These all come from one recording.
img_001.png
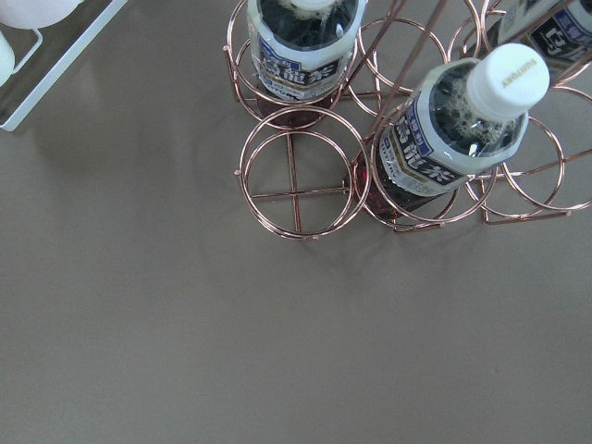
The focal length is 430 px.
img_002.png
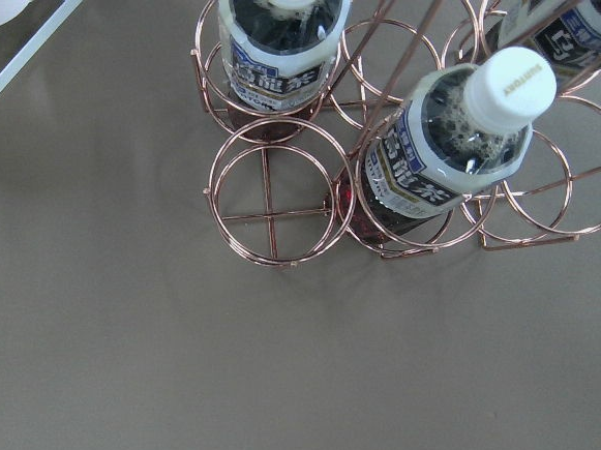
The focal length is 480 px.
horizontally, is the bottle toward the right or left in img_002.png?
Right.
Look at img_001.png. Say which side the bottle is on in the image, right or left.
Right.
